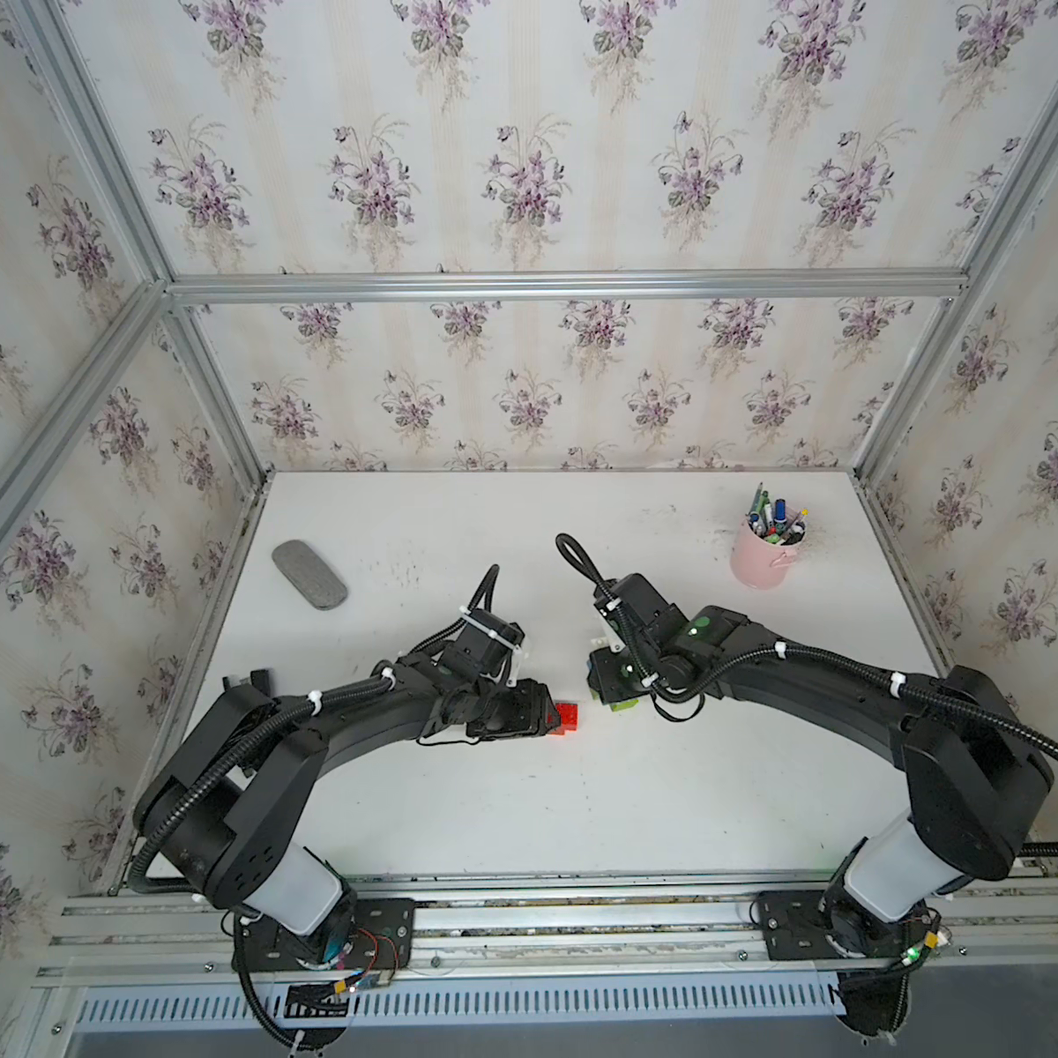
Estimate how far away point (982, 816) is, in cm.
44.0
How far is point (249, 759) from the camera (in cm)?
43.0
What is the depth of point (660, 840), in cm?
81.0
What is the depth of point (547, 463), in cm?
125.1
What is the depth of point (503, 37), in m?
0.768
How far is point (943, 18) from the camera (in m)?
0.752
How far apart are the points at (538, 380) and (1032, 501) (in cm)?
75.4
